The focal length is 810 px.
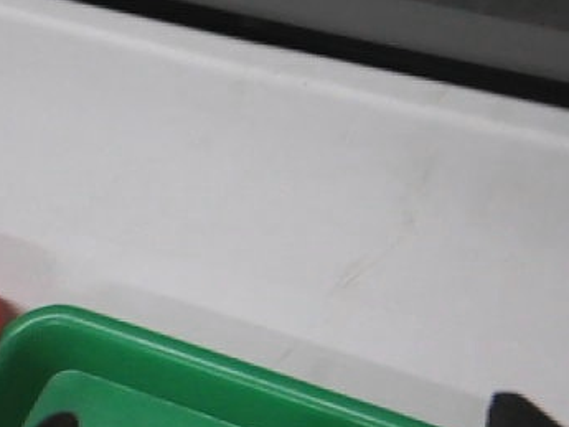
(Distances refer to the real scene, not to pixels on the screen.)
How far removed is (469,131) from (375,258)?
0.088 meters

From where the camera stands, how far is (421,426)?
0.311 m

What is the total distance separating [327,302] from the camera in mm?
371

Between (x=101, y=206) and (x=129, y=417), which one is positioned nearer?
(x=129, y=417)

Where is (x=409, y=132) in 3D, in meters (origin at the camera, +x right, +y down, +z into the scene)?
(0.064, -0.041, 0.418)

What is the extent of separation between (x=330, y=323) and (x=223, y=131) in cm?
12.4

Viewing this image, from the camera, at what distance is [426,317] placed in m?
0.364

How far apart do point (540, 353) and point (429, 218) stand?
3.20 inches

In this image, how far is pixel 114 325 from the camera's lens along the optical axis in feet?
1.124

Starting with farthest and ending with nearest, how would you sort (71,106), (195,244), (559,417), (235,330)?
(71,106) > (195,244) > (235,330) > (559,417)

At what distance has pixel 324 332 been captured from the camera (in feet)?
1.190

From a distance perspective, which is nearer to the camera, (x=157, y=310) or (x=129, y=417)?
(x=129, y=417)

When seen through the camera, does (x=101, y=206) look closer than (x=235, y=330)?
No

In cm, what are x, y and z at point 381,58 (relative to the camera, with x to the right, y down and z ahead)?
(5.3, -8.4, 44.6)

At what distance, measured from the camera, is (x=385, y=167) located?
409 millimetres

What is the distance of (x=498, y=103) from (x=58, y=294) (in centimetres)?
24.1

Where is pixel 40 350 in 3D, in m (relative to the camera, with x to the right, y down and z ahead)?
(-0.105, 0.059, 0.349)

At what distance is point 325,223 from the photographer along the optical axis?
0.394 metres

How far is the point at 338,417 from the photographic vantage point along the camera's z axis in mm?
316

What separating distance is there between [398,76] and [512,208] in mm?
97

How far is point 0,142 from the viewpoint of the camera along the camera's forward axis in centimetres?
43.3

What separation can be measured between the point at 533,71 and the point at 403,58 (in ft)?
0.221

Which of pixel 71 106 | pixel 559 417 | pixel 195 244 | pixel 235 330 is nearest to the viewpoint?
pixel 559 417
